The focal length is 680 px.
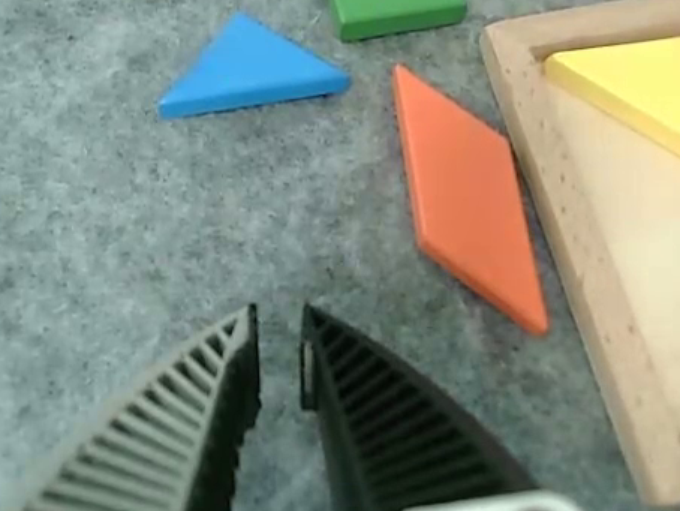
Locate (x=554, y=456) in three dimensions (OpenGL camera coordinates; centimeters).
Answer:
(4.4, -4.1, -14.3)

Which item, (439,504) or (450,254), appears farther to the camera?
(450,254)

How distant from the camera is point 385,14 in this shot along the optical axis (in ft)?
0.55

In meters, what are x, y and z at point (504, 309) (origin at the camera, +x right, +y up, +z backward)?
(0.035, -0.011, -0.148)

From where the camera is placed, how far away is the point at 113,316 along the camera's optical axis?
14.9cm

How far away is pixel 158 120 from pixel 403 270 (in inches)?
2.71

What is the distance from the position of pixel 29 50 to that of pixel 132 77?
0.99 inches

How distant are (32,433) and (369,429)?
3.27 inches

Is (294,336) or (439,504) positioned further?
(294,336)

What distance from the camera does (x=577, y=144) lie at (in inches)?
6.47

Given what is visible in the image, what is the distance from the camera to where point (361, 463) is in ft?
0.30

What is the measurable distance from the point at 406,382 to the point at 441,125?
73mm

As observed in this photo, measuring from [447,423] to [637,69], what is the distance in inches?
4.52

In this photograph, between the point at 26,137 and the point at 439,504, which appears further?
the point at 26,137

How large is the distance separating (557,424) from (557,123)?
70mm

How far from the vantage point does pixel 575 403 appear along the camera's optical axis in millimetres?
145

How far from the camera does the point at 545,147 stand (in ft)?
0.53

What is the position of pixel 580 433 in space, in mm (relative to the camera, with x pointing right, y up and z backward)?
(49, -36, -143)

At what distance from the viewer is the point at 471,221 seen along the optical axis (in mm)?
150

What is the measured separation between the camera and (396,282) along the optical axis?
0.15 meters

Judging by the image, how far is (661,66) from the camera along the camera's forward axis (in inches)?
6.63
